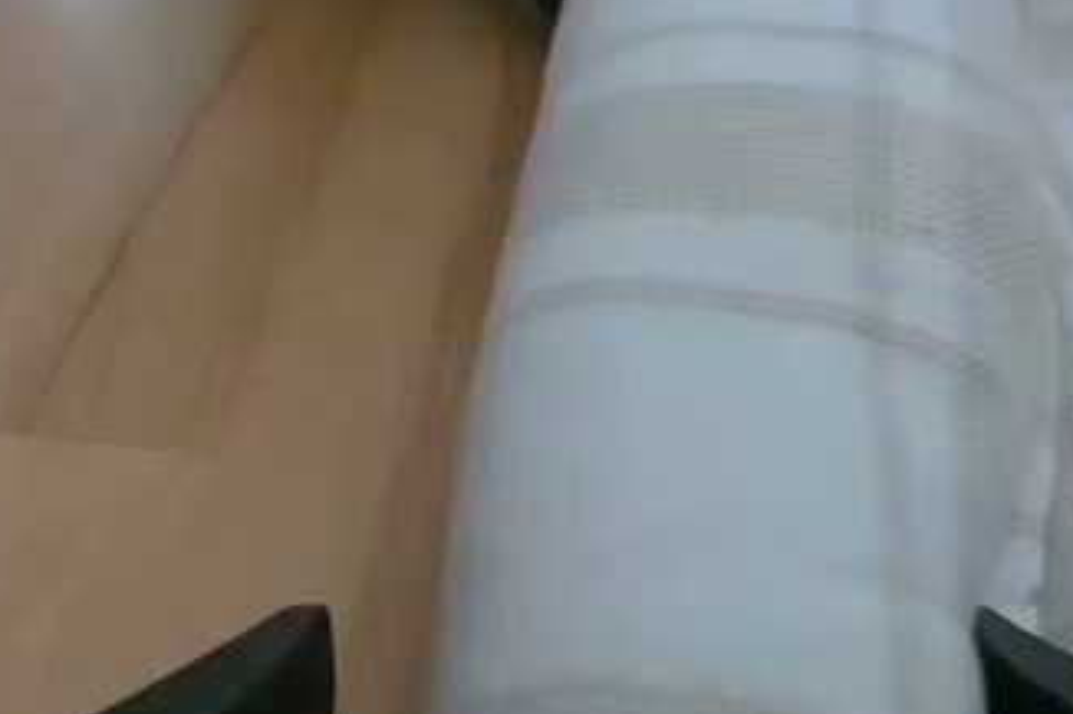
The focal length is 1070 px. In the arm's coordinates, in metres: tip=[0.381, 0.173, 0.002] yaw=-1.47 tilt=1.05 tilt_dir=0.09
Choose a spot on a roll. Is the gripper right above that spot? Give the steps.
Roll: pixel (765, 462)
Spot straight below the gripper: (648, 649)
Error right in the image ≈ 0.011 m
Error up in the image ≈ 0.013 m
Image right, in the arm's axes = (cos(yaw), sin(yaw)) = (cos(-1.47), sin(-1.47)) = (0.101, -0.995)
Image up, in the arm's axes = (-sin(yaw), cos(yaw)) = (0.995, 0.101)
Move = error right · image right + error up · image up = 0.011 · (0.101, -0.995) + 0.013 · (0.995, 0.101) = (0.014, -0.010) m
New position = tip + move = (0.381, 0.173) + (0.014, -0.010) = (0.395, 0.163) m
Distance to move = √(0.014² + (-0.010)²) = 0.017 m
Lined up (within 0.02 m)? 0.017 < 0.02, so yes
